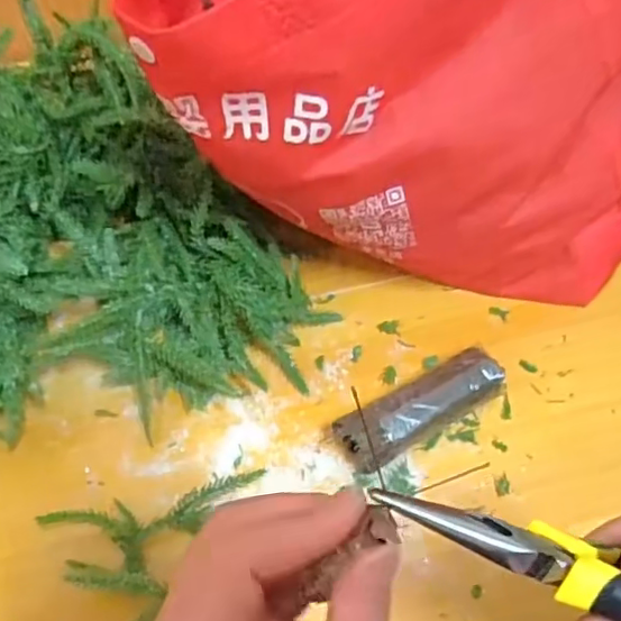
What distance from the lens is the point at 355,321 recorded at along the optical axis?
1.544ft

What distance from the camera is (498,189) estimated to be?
42.0cm

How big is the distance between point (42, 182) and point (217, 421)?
0.627 ft

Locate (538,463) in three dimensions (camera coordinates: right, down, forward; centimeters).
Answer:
(14.4, 9.7, 40.3)

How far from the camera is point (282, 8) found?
1.005ft

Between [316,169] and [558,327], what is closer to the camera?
[316,169]

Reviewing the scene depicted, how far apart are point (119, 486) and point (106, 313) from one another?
10.7cm

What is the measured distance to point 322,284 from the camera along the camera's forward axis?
1.627ft

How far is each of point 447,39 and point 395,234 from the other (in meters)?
0.104

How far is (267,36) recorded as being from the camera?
1.025 ft

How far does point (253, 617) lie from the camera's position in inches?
6.22

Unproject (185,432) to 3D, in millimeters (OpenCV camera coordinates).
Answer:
(-78, 81, 422)

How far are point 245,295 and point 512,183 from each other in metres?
0.173

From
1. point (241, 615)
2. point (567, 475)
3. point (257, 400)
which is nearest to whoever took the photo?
point (241, 615)

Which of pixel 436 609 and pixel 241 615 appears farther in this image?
pixel 436 609

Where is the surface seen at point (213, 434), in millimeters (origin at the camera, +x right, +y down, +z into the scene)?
(-61, 81, 421)

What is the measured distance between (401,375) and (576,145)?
174mm

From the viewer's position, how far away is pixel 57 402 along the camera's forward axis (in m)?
0.444

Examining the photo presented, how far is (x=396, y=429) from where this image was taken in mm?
390

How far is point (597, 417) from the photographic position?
0.424 metres

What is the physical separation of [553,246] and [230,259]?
0.210 m

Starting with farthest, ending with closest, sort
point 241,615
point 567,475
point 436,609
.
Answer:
point 567,475
point 436,609
point 241,615

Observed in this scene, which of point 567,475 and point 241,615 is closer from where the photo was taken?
point 241,615
